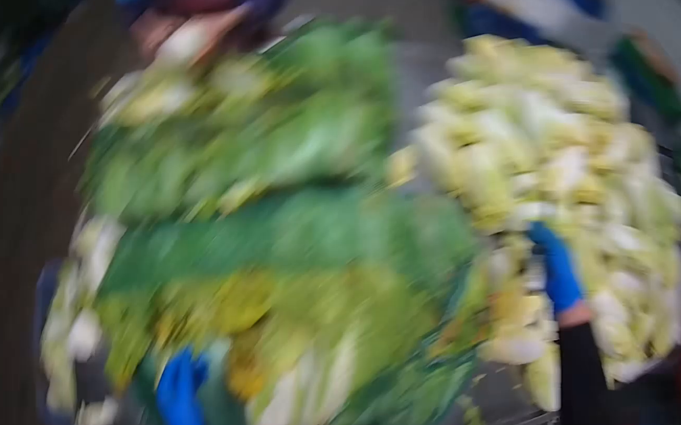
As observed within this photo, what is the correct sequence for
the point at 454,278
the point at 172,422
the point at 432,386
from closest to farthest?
the point at 172,422 < the point at 432,386 < the point at 454,278

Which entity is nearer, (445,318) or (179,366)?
(179,366)

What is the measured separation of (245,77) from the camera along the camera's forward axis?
2.496ft

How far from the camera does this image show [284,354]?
0.496m

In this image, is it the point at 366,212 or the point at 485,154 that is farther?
the point at 485,154

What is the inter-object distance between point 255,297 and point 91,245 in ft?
1.564

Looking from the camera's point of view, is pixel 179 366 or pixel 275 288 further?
pixel 275 288

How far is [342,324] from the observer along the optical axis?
491mm

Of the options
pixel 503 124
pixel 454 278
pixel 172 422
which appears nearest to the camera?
pixel 172 422

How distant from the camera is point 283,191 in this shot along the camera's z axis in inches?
23.16

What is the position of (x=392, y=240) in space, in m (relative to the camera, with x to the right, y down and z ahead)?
(0.089, 0.046, 0.538)

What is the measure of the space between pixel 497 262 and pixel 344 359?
16.59 inches

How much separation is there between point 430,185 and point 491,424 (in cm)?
59.3

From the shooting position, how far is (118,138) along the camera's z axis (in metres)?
0.641

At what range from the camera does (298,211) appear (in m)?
0.556

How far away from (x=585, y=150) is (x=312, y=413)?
833mm

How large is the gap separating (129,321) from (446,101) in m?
0.853

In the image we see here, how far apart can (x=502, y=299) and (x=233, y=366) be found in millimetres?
556

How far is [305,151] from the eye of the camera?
1.932 ft

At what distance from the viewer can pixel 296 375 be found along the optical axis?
0.486m

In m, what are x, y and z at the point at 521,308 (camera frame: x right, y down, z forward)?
(0.391, 0.198, 0.586)

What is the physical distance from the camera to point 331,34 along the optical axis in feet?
2.423

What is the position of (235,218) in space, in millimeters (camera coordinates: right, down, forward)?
(-185, 8, 546)
